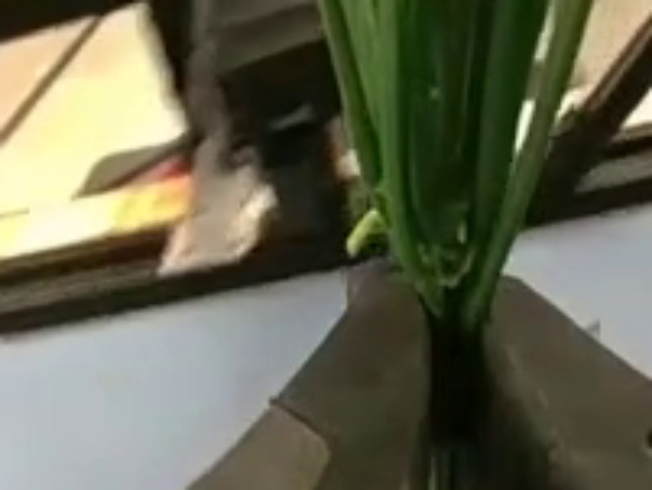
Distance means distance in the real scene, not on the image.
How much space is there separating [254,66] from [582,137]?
0.186 meters

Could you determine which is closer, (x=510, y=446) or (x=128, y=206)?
(x=510, y=446)

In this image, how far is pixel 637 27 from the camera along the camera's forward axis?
57.1 centimetres

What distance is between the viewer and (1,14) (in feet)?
2.911

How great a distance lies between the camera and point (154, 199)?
0.711 meters

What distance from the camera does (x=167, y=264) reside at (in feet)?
2.019

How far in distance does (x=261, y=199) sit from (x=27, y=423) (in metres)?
0.192

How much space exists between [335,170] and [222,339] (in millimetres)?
113

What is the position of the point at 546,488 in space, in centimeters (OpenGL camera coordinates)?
(1.5, -1.6, -7.3)

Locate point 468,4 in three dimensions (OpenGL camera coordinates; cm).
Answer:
(1.2, 2.0, -8.6)

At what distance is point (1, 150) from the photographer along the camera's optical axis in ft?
11.312

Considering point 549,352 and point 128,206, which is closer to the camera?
point 549,352

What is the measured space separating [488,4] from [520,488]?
39 millimetres

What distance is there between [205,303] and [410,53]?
0.522 m

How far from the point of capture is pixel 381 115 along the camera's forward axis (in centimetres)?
9.1

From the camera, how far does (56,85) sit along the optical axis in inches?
155.20

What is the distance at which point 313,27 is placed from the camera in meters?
0.539

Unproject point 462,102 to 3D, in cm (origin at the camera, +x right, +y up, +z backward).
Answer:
(1.2, 1.2, -9.0)

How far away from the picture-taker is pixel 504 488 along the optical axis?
3.30 inches

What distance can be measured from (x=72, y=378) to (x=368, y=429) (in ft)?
1.688
